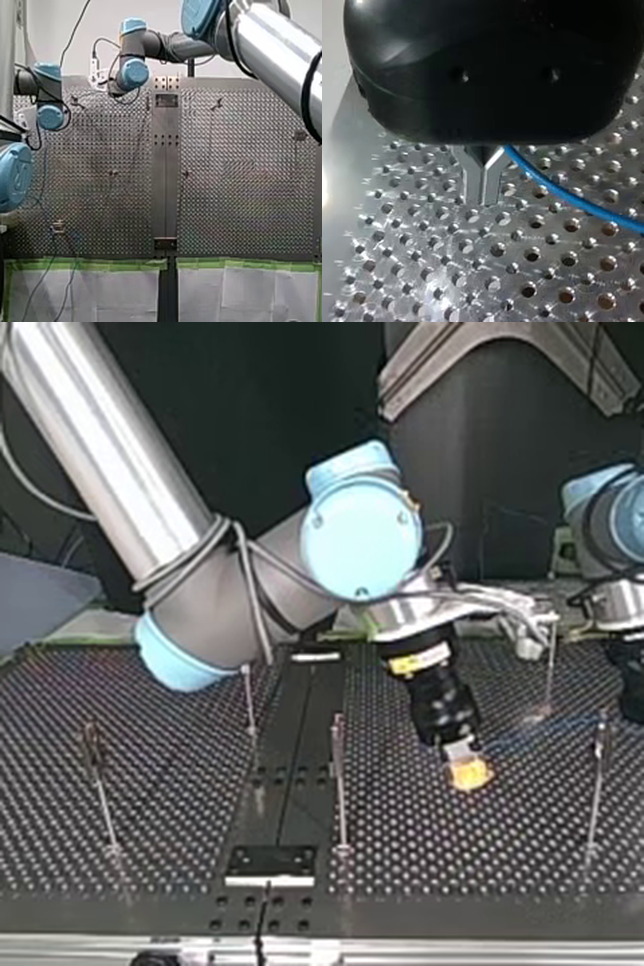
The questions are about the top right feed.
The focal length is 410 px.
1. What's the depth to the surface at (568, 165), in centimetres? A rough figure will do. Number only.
26
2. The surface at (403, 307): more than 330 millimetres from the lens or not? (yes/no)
No.
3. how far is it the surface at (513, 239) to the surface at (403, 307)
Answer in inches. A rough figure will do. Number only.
3
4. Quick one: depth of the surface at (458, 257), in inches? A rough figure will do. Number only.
10
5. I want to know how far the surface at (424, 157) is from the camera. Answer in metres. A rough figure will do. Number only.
0.29
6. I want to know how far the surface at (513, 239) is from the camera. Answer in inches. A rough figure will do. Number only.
10
